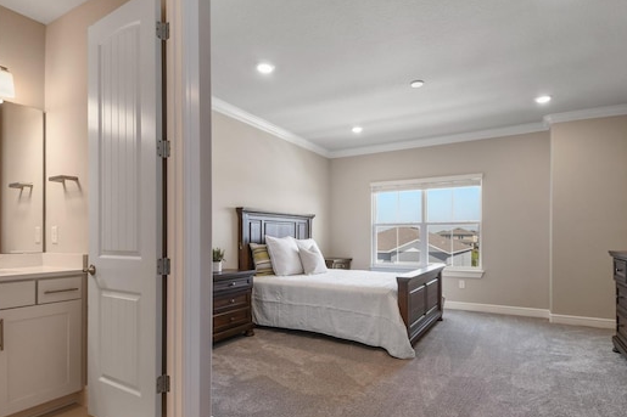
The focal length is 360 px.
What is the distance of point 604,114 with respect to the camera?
421cm

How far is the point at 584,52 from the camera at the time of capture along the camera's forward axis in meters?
2.98

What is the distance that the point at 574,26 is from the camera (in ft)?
8.57

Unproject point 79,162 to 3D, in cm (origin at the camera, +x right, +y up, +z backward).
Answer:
(-153, 30, -247)

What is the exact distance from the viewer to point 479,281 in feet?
16.8

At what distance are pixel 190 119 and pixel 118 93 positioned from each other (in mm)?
540

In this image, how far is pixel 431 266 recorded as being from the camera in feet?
14.1

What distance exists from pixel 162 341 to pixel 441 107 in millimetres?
3890

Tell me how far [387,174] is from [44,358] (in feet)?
16.4

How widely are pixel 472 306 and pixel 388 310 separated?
2.50m

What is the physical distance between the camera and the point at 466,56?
3115mm

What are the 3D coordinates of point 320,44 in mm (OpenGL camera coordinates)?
(69, 1337, -3005)

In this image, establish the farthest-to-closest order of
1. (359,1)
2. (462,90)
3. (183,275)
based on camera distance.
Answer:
(462,90) → (359,1) → (183,275)

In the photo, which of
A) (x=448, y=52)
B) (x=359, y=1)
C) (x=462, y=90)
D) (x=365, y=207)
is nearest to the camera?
(x=359, y=1)

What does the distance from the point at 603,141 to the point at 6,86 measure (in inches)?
229

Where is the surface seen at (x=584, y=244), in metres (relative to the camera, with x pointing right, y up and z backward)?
(3.35, -0.45, -4.21)

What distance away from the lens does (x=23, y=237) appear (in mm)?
2624

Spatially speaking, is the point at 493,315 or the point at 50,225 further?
the point at 493,315

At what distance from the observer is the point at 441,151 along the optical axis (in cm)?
556

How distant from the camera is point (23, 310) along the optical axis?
2.15 m

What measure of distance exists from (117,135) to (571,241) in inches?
193

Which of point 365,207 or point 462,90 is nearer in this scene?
point 462,90

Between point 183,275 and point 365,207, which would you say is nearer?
point 183,275
